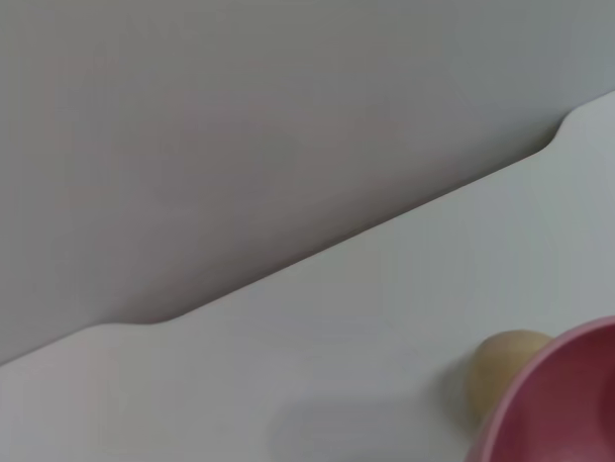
Looking at this photo, what's the depth of the spot at pixel column 307, row 110? Reply in plain English.
Answer:
Its depth is about 14.8 inches.
Quick one: depth of the spot at pixel column 288, row 13? Reply in plain English.
Answer:
Estimated at 12.6 inches.
Under 7 inches from the camera, the beige ball at pixel column 497, row 369? (yes/no)
Answer:
No.
